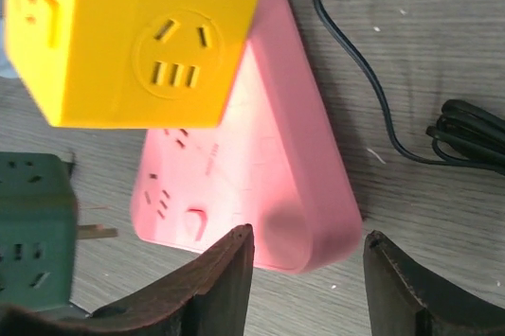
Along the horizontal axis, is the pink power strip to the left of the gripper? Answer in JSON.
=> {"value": true}
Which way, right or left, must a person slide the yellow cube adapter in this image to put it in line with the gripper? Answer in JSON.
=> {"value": "right"}
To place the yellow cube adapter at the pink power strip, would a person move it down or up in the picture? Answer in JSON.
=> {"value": "down"}
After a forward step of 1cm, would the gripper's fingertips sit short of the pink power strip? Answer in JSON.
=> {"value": true}
